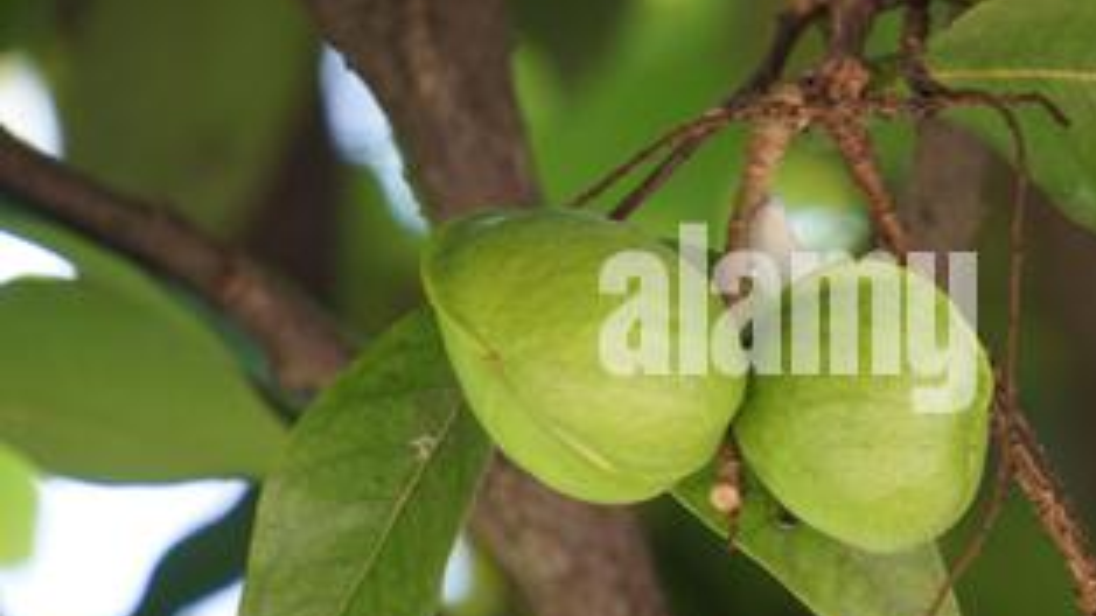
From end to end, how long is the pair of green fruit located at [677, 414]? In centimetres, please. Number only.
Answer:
9.2
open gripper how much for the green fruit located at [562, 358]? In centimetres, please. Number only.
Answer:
4.0
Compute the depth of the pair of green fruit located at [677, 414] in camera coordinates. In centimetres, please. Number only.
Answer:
68.7
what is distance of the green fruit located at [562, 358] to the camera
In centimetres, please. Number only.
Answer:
68.1
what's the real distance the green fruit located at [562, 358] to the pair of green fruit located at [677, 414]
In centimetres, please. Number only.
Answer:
2.1
